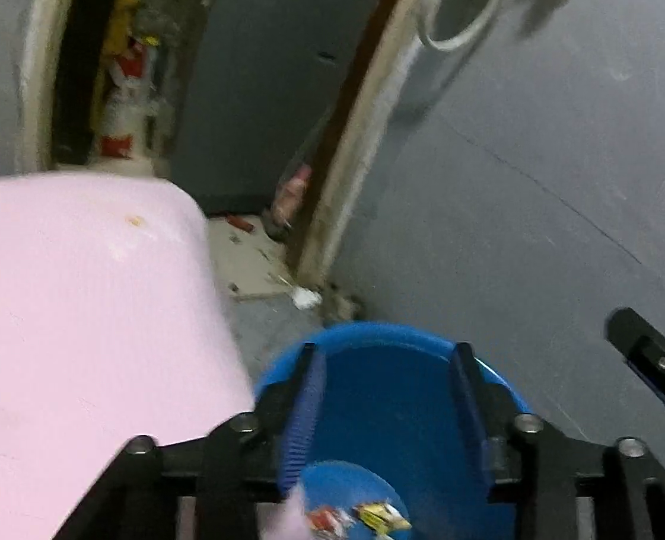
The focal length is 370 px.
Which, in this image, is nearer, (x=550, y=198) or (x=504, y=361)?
(x=550, y=198)

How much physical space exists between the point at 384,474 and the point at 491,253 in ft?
1.518

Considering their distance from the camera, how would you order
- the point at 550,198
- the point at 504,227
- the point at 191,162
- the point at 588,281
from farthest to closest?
the point at 191,162
the point at 504,227
the point at 550,198
the point at 588,281

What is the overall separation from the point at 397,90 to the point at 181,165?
0.658m

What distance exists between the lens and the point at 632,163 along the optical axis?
1.369 feet

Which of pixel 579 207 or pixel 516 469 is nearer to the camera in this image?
pixel 516 469

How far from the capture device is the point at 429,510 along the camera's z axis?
0.406 m

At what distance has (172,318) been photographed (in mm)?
179

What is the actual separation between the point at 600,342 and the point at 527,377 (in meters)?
0.169

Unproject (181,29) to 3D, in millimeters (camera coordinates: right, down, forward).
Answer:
(-573, -835, 1009)

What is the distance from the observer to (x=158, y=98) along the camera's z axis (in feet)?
4.214

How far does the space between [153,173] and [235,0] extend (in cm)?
78.7

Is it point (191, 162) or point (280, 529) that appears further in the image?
point (191, 162)

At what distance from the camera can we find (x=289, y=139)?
1124 mm

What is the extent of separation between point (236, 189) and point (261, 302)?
420mm

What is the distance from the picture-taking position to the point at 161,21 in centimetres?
112.6

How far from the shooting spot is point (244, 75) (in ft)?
2.975

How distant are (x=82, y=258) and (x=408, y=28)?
0.762 metres

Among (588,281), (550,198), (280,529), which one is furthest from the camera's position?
(550,198)

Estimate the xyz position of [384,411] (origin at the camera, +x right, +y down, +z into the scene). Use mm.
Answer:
(60, 173, 417)

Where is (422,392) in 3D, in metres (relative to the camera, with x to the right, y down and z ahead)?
(0.098, 0.139, 0.383)

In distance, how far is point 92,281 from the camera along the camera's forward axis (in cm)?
17.5

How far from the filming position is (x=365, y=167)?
85.2cm
